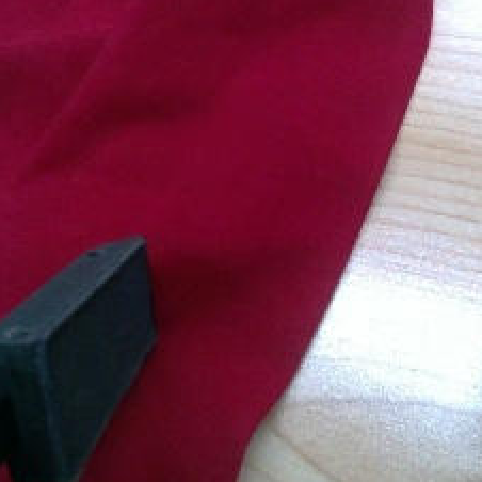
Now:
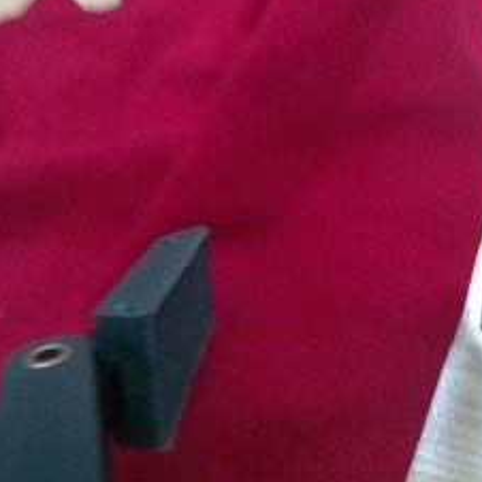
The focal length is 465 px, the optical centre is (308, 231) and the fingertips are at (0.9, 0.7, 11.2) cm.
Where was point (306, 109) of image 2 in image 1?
[234, 0]
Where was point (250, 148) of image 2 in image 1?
[181, 36]
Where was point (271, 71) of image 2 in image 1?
out of view
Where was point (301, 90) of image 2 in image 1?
out of view
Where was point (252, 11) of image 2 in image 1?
out of view
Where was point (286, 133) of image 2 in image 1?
[216, 23]
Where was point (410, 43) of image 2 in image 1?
out of view
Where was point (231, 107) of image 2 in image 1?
out of view
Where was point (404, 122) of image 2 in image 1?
[329, 10]
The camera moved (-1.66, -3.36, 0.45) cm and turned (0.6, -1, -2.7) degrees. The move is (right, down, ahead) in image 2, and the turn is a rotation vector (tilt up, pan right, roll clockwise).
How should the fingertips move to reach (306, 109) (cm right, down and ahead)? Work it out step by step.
Same point in image 1: (234, 0)
Lens distortion: small
Without the rotation = (234, 0) rotated by (-0.6, 1, 2.7) degrees = (253, 4)
Shift in y = 4 - 109 = -105 px
Pixels from centre = 4 - 231 = -227 px
Depth = (focal length × move down - pixels from centre × move ahead) / shift = (465 × (-3.36) - (-227) × 0.45) / (-105) = (-1562.4 - (-102.15)) / (-105) = -1460.25 / (-105) = 13.9 cm
Right of the camera = (x - centre x) × depth / focal length = (306 - 308) × 13.9 / 465 = -0.1 cm
Down from the camera = (y - centre y) × depth / focal length = (109 - 231) × 13.9 / 465 = -3.6 cm
Offset = (right, down, depth) - fingertips = (-0.1, -3.6, 13.9) - (0.9, 0.7, 11.2) = (-1.0, -4.3, 2.7) cm
Between the fingers? no
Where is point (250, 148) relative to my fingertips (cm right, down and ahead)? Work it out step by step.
Same point in image 1: (181, 36)
Lens distortion: small
Without the rotation = (181, 36) rotated by (-0.6, 1, 2.7) degrees = (199, 37)
Shift in y = 37 - 148 = -111 px
Pixels from centre = 37 - 231 = -194 px
Depth = (focal length × move down - pixels from centre × move ahead) / shift = (465 × (-3.36) - (-194) × 0.45) / (-111) = (-1562.4 - (-87.3)) / (-111) = -1475.1 / (-111) = 13.3 cm
Right of the camera = (x - centre x) × depth / focal length = (250 - 308) × 13.3 / 465 = -1.7 cm
Down from the camera = (y - centre y) × depth / focal length = (148 - 231) × 13.3 / 465 = -2.4 cm
Offset = (right, down, depth) - fingertips = (-1.7, -2.4, 13.3) - (0.9, 0.7, 11.2) = (-2.6, -3.1, 2.1) cm
Between the fingers? no
